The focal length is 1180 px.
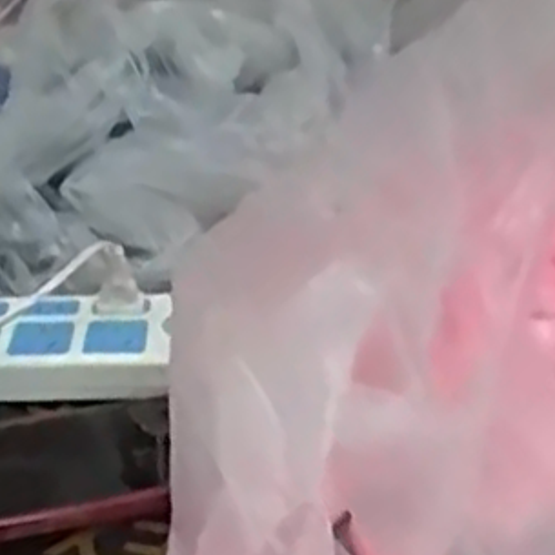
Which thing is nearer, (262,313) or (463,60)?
(262,313)

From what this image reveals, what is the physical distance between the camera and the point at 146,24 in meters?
0.747

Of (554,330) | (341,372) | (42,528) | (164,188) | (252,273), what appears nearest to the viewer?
(341,372)

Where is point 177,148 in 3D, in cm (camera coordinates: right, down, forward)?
(-6.1, -7.9, 71.6)

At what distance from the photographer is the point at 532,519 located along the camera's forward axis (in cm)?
52.4

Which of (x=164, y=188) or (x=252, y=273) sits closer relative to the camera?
(x=252, y=273)

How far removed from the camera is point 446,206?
579mm

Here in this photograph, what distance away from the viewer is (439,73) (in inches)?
25.53

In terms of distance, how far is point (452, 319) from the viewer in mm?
573

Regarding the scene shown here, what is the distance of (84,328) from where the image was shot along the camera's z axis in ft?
2.193

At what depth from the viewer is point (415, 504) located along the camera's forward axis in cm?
47.8

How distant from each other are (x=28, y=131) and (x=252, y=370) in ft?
1.156

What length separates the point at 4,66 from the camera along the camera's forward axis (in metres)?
0.800

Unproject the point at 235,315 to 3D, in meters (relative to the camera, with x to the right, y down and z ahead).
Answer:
(-0.016, 0.015, 0.459)

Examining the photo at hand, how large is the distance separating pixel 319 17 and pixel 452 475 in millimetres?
420

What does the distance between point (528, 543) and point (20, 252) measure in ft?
1.190

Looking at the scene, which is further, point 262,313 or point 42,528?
point 42,528

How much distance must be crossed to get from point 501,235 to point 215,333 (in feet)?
0.593

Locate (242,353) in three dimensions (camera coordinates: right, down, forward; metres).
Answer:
(-0.013, 0.029, 0.448)

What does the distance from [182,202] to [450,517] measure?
31.2cm

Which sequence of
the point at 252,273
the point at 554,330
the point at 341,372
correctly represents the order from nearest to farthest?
the point at 341,372 < the point at 252,273 < the point at 554,330

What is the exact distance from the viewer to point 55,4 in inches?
30.02

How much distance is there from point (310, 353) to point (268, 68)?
40.7 cm
